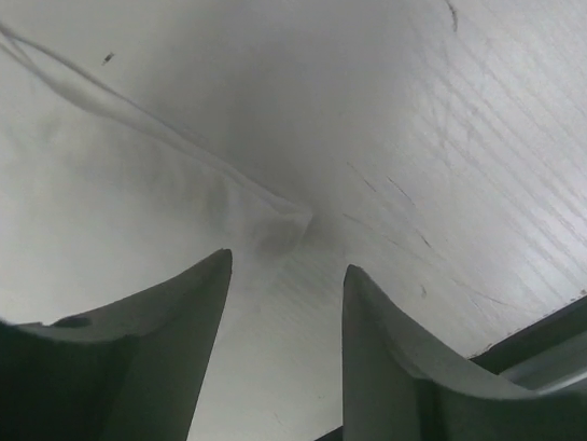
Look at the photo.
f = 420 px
Q: what is distance of the point at (550, 368) to the camera
[cm] Just the number.
A: 17.4
Q: From this vantage point, how far off is the point at (97, 134)? [cm] Just the number.
A: 14.5
Q: Give me the depth of the point at (411, 363). [cm] Just the number.
A: 7.3
Q: Relative to the point at (67, 58), how far back does the point at (173, 216) sit? [cm] Just the number.
A: 2.5
